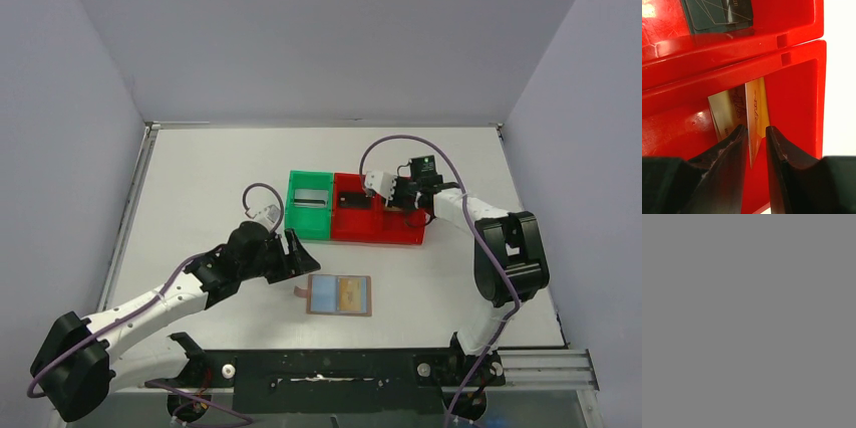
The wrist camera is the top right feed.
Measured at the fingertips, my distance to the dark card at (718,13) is 10 cm.
